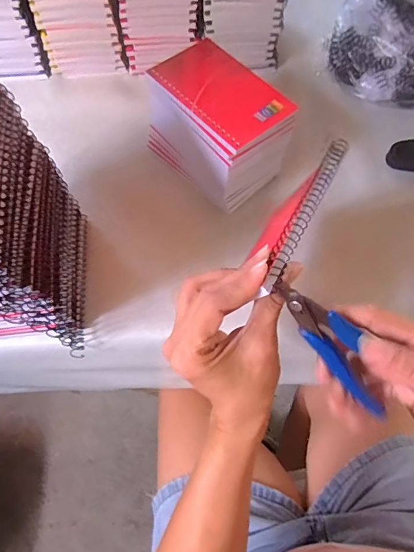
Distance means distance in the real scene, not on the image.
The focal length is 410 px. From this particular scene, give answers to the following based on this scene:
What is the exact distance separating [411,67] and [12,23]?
0.44m

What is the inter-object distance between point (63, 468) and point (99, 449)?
9.3 centimetres

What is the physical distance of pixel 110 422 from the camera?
106.9cm

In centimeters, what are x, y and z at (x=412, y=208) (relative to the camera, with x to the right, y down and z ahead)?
(21.5, -7.0, 42.5)

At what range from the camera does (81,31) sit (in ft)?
1.55

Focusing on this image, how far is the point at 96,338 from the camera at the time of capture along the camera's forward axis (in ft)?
1.23

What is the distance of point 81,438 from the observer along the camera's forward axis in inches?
41.04

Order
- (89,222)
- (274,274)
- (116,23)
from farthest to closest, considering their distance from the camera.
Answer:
(116,23) → (89,222) → (274,274)

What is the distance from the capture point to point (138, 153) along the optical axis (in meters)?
0.47

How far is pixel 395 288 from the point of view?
15.74 inches

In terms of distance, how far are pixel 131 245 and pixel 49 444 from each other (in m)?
0.83

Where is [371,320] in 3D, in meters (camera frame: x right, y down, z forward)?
(0.098, 0.026, 0.241)

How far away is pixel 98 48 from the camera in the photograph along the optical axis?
49.0cm

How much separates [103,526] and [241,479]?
0.88 m

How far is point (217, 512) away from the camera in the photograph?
273 millimetres

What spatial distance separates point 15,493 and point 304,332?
40.41 inches

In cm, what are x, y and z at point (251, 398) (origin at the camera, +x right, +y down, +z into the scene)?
(2.9, 7.8, 26.0)

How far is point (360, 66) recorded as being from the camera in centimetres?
47.8

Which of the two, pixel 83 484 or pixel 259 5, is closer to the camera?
pixel 259 5

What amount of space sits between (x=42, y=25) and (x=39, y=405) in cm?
88.2

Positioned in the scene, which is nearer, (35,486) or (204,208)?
(204,208)

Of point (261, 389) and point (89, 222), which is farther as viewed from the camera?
point (89, 222)

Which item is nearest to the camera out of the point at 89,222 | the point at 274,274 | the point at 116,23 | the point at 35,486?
the point at 274,274
